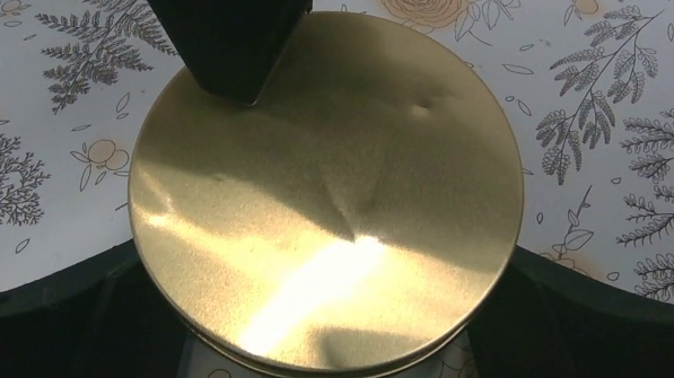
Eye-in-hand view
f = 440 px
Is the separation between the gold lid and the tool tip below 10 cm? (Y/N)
Y
